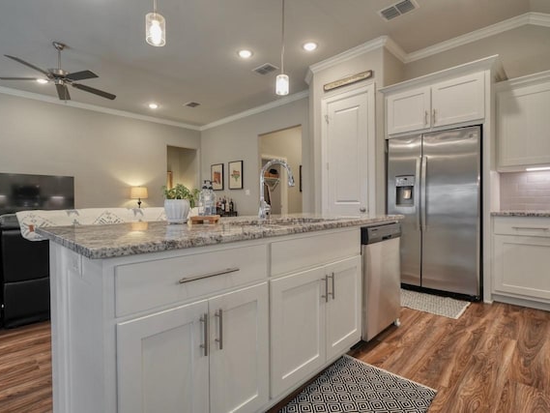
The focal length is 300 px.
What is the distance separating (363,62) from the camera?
11.9 ft

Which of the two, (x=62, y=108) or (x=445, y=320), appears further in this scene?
(x=62, y=108)

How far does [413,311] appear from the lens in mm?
2714

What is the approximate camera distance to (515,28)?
10.4 ft

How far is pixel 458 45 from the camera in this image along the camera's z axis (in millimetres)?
3508

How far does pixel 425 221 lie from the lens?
10.5 ft

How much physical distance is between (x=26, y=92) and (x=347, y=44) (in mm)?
5151

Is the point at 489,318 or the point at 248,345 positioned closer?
the point at 248,345

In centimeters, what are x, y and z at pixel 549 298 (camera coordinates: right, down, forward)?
(241, 81, 265)

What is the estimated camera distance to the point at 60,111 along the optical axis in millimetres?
5275

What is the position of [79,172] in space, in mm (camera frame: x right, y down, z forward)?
(-3614, -626, 5477)

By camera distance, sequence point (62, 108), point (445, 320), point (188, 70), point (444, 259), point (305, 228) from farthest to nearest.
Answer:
point (62, 108), point (188, 70), point (444, 259), point (445, 320), point (305, 228)

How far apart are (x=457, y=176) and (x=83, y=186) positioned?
5952 mm

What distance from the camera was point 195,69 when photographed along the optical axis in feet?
13.8

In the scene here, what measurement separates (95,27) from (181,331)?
3.56 meters

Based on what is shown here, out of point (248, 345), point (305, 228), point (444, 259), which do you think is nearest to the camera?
point (248, 345)

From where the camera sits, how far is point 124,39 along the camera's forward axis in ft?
11.2

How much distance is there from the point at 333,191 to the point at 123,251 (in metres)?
3.30

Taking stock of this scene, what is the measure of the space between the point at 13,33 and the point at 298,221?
381 centimetres

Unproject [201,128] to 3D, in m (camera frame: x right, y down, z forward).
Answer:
(-1.79, -1.90, 7.22)

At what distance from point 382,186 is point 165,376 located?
10.2 ft

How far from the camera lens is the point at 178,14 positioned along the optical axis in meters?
2.98
